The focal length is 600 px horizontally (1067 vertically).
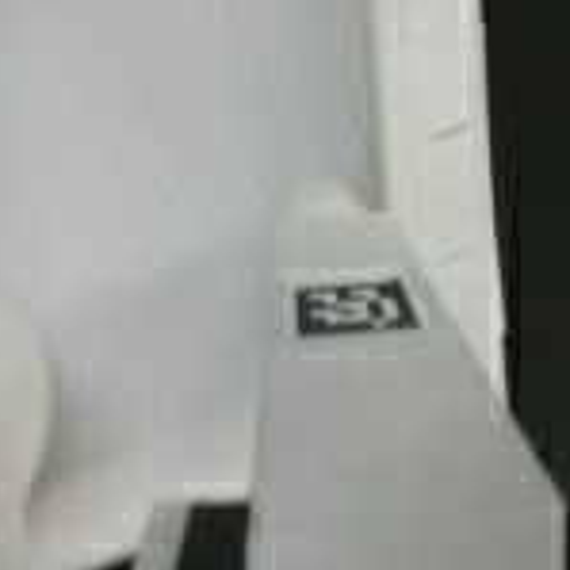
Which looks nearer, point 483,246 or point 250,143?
point 483,246

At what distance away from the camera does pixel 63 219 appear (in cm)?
18.5

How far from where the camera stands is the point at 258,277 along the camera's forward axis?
0.619ft

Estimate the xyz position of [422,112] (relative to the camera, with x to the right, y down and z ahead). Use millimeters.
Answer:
(36, -26, 156)

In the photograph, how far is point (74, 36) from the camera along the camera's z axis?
177 mm

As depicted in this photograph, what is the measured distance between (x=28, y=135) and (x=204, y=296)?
5.6 cm

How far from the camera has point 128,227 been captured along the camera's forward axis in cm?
18.6

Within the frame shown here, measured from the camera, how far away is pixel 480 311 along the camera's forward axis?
16.4cm

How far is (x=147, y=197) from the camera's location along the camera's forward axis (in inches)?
7.25

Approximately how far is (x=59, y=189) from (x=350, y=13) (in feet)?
0.29

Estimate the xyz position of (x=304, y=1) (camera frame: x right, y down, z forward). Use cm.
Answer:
(0.6, -4.7, 17.6)

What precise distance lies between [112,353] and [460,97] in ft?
0.37

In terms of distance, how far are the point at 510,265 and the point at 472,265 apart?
0.04m

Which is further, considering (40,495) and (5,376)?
(40,495)

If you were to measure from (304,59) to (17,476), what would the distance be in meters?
0.10

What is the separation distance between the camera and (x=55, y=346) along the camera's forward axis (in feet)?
0.62

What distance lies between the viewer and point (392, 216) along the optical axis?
0.531ft

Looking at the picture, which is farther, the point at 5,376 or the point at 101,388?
the point at 101,388

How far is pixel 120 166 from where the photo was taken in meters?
0.18

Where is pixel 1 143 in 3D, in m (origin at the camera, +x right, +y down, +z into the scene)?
(-0.080, -0.023, 0.181)

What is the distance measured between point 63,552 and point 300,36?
0.10 meters
